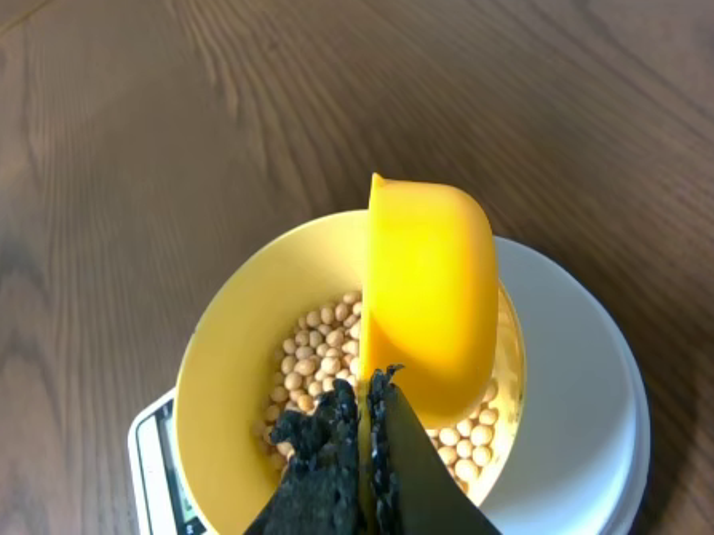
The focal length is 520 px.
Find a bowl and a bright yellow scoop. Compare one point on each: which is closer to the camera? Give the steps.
Bowl: at (307, 269), depth: about 21.3 cm
Bright yellow scoop: at (432, 261), depth: about 10.9 cm
Compare the depths: 10.9 < 21.3
Closer to the camera: bright yellow scoop
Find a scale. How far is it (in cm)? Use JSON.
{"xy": [569, 486], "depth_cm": 16.4}
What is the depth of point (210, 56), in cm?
47.4
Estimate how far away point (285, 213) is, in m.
0.330
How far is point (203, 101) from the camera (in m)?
0.438
